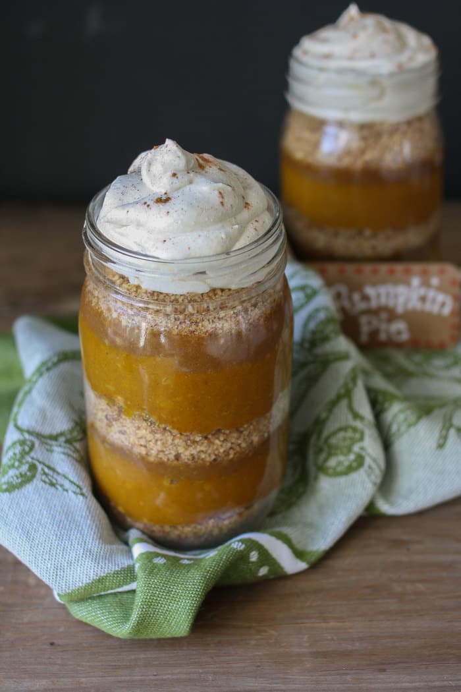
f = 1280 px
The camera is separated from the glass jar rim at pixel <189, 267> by forty-eight centimetres.
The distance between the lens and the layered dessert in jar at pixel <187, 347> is forty-nine centimetres.
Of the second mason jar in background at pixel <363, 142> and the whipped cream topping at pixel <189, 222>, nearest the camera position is the whipped cream topping.
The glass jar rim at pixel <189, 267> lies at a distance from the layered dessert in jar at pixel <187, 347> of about three centimetres.
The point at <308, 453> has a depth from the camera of fifty-nine centimetres.
